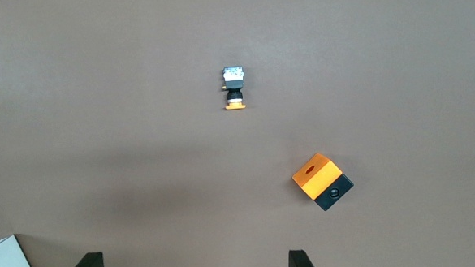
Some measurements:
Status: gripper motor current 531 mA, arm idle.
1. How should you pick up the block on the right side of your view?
Turn your gripper to match the block's tilted angle, then close gently on two opposite sides.
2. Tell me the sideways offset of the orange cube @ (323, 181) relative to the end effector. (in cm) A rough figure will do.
right: 20
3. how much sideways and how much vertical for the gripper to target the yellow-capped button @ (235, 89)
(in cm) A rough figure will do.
right: 5, then up: 11
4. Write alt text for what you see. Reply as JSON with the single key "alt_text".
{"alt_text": "A plain grey surface seen from above, with an orange and black block, a small device with a yellow end, and the corner of a pale object at the lower left."}
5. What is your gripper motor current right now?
531 mA
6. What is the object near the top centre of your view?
It is a small device with a pale, printed body, a dark middle section and a yellow end.
